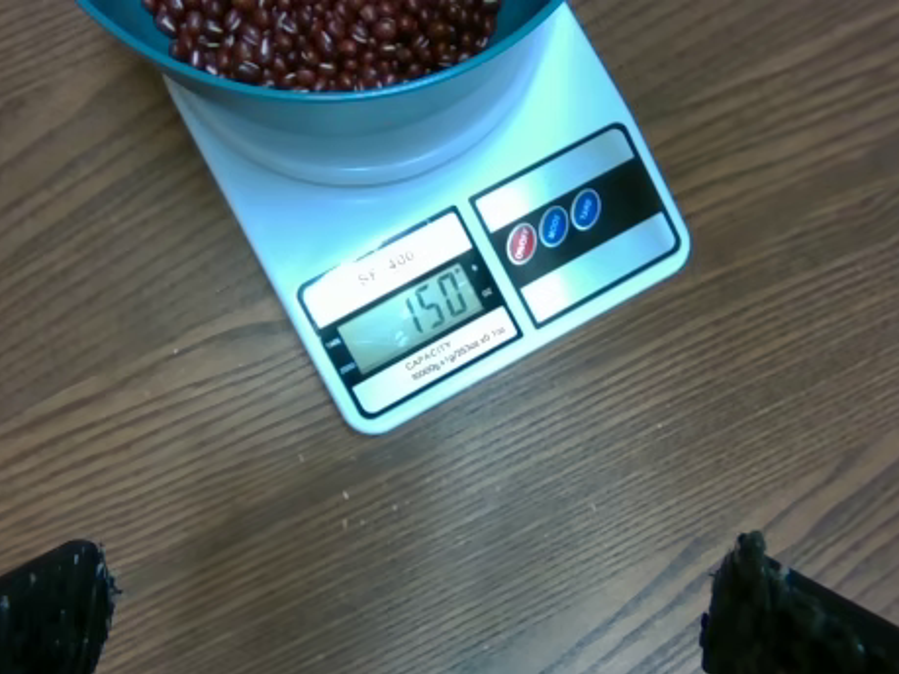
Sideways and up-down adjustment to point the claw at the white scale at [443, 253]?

Shift it 0.9 cm to the right and 0.2 cm up.

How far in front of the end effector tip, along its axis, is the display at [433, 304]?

Around 15.2 cm to go.

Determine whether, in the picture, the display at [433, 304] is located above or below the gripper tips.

In the picture, the display at [433, 304] is above the gripper tips.

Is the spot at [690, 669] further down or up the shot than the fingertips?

In the shot, the spot at [690, 669] appears further down.

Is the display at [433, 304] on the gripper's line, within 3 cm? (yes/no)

yes

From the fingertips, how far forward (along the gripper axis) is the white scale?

Still 15.9 cm.

